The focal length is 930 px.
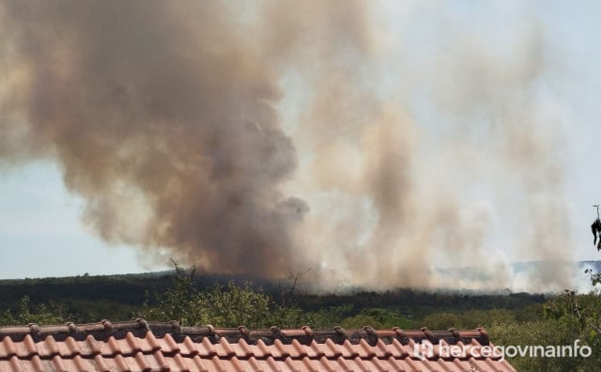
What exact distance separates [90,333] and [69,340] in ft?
1.51

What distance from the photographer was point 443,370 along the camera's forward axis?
16.8 m

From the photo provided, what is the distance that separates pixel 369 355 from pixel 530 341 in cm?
4926

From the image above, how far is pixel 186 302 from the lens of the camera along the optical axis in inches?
2329

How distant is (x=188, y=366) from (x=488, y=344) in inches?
275

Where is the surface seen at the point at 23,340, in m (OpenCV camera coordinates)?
(-4.17, 2.32, 13.94)

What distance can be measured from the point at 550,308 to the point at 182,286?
4017cm

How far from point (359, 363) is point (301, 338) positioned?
1112 millimetres

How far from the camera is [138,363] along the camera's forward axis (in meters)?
14.2

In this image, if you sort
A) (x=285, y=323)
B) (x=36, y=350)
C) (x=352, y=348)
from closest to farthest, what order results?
(x=36, y=350)
(x=352, y=348)
(x=285, y=323)

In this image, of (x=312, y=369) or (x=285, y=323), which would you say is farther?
(x=285, y=323)

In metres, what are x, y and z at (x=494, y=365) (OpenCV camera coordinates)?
(3.68, 3.41, 17.62)

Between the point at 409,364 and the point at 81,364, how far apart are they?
596 centimetres

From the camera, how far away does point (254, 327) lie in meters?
59.2

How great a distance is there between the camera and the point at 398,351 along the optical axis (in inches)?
666

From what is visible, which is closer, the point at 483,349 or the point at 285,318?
the point at 483,349

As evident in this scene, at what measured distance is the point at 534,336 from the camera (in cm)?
6375

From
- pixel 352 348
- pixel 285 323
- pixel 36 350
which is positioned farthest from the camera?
pixel 285 323

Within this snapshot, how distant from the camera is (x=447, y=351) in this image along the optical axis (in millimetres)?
17641

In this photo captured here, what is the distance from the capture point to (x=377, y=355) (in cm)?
1655

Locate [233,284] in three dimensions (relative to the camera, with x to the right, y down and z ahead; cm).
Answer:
(-455, 665, 6294)

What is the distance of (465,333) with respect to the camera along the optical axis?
18734 mm

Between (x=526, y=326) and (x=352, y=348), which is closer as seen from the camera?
(x=352, y=348)
